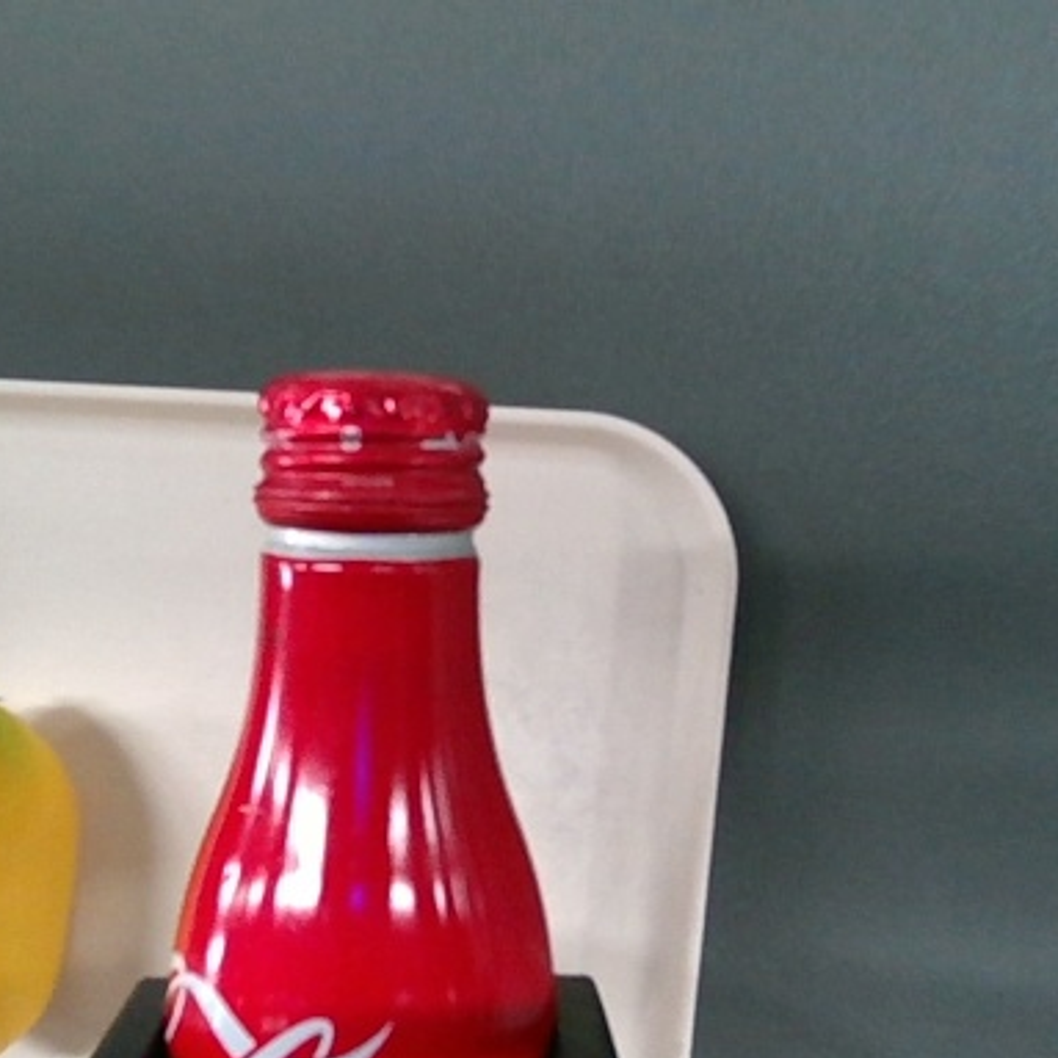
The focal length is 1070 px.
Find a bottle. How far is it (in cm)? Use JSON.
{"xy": [360, 1015], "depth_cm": 12.2}
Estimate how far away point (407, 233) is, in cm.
25.4
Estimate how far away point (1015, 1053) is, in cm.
23.4
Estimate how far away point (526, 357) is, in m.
0.250
